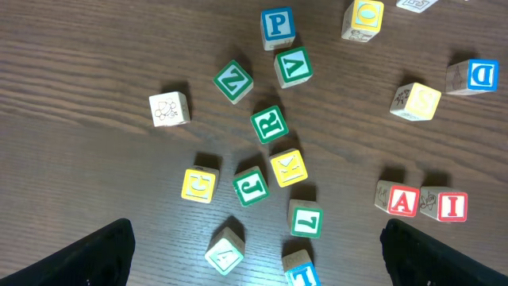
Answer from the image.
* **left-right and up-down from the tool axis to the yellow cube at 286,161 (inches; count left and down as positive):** (-1.2, 2.2)
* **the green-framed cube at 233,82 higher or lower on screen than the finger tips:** higher
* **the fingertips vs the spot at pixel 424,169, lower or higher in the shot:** lower
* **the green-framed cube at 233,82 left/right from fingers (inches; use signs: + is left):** 0.8
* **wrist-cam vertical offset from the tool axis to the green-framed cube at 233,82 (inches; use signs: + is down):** -0.6
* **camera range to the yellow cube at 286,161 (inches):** 10.1
